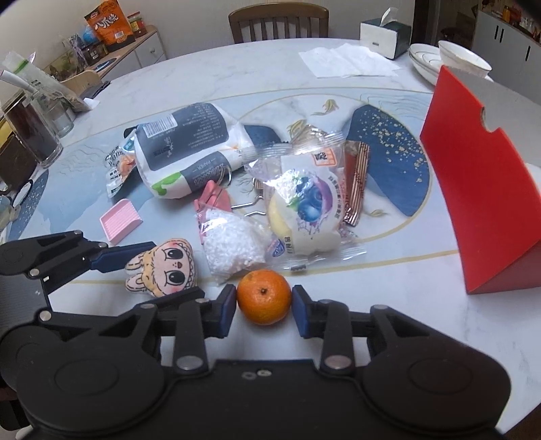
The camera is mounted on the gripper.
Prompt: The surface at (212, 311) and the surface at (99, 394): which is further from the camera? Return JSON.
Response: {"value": "surface at (212, 311)"}

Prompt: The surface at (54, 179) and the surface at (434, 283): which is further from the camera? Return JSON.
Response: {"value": "surface at (54, 179)"}

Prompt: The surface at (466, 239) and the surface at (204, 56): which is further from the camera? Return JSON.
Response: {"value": "surface at (204, 56)"}

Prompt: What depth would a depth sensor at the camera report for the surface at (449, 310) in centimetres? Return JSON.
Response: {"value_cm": 15}

